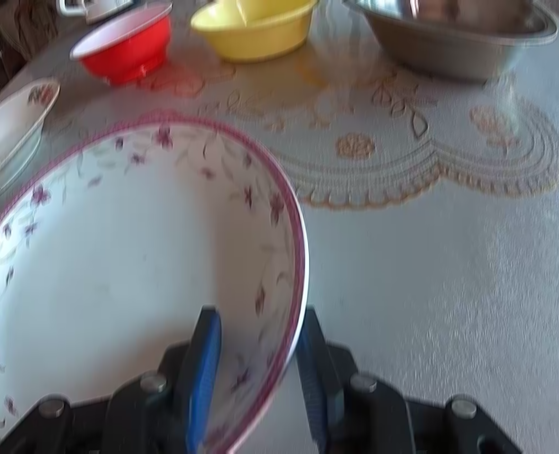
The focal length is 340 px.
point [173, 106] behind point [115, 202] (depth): 0.064m
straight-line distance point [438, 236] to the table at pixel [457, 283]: 0.024m
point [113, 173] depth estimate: 0.190m
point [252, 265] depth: 0.142m
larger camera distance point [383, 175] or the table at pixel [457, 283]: point [383, 175]
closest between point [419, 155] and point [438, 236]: point [438, 236]
